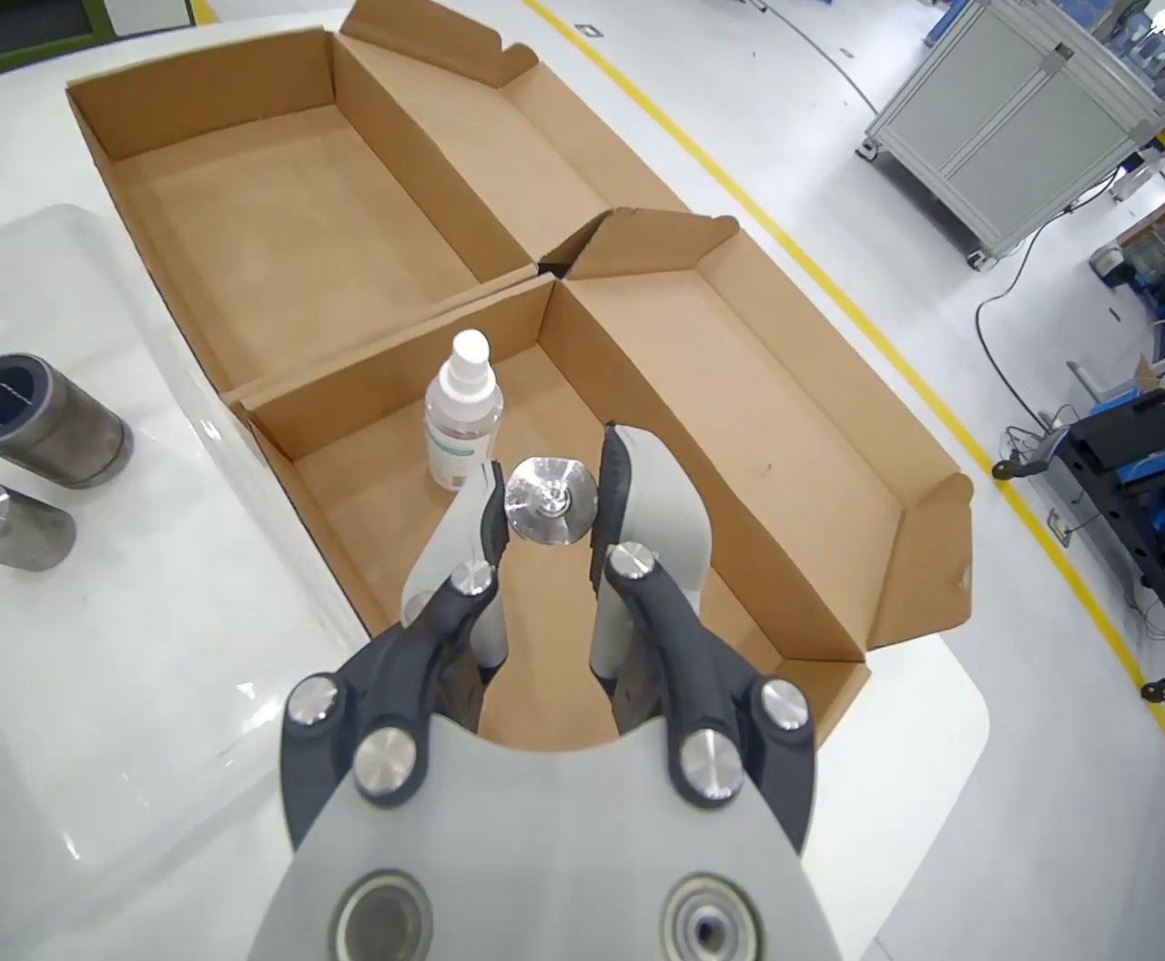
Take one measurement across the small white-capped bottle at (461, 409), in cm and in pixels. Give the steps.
True span ≈ 3.7 cm
Opposite edges: (424, 400), (500, 419)
Span in the image = √((500 − 424)² + (419 − 400)²) = 78 px
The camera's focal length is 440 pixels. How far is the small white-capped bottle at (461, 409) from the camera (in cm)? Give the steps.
Depth = focal length × true span / span in the image = 440 × 3.7 / 78 = 20.9 cm
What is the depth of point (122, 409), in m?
0.266
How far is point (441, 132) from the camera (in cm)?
33.7
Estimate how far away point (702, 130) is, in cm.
171.3
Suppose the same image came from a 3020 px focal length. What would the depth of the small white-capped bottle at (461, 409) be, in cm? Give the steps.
Depth = focal length × true span / span in the image = 3020 × 3.7 / 78 = 143.3 cm
